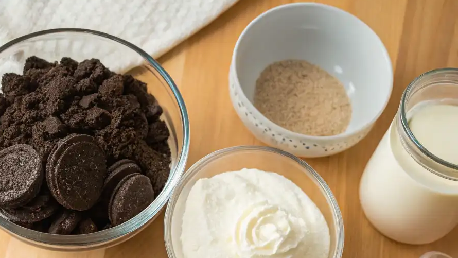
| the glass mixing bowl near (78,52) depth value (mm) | 561 |
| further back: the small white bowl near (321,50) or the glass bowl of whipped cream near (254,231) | small white bowl |
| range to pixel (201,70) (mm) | 575 |
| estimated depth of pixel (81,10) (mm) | 579 |
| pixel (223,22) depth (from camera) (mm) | 588 |
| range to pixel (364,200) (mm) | 542 |
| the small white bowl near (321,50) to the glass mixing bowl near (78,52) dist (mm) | 162 |
